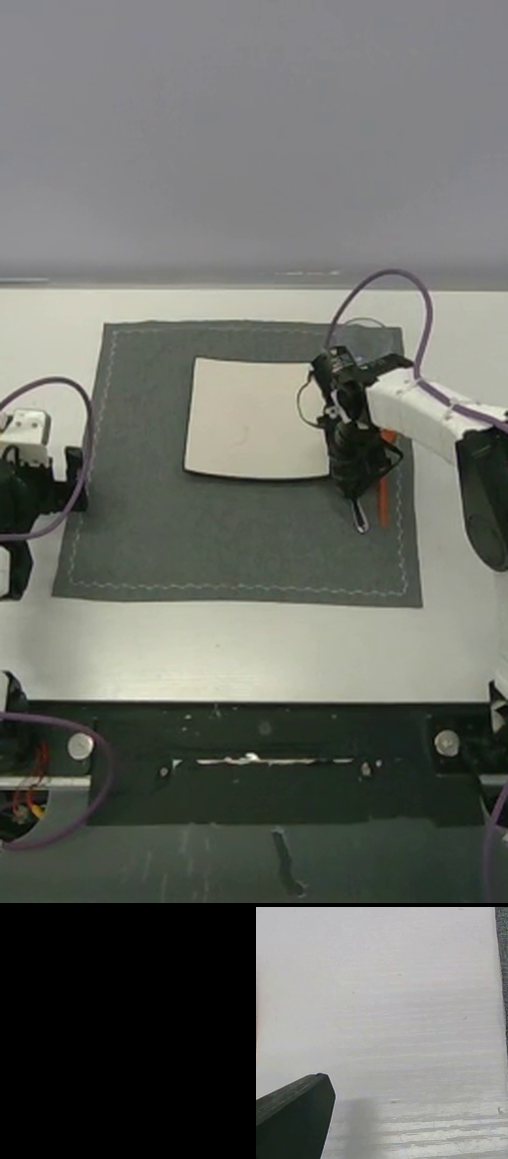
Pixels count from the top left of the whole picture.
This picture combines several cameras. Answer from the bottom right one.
Need depth of the point at <309, 944> from the camera. Report lengths in mm. Number only.
Answer: 222
Under 100 mm from the camera, the point at <274, 1068>? Yes or no?
Answer: no
Distance of the point at <310, 987> from the lens (mm)? Number only.
Answer: 212
The point at <305, 1080> vs the point at <455, 1069>: is the first one farther from the camera? Yes or no?
Answer: no
What is the depth value of the point at <417, 991> (mm)? Number only.
Answer: 199
Find the real distance, not the image one, between the point at <309, 944> and the point at <274, 1068>. Report lengths in mm. Number only.
Answer: 69
